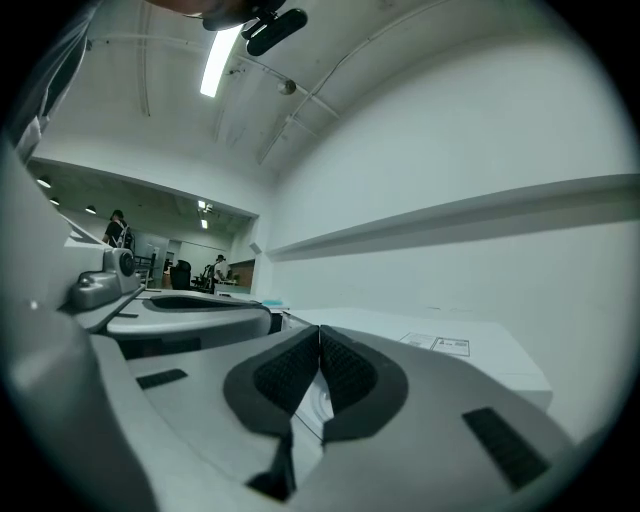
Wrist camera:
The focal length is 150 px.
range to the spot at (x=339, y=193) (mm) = 1137
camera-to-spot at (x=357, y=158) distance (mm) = 1042
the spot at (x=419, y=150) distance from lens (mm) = 660
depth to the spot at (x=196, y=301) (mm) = 94
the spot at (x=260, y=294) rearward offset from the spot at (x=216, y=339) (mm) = 2066
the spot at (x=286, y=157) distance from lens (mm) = 2182
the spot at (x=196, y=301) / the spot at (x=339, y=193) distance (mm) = 1192
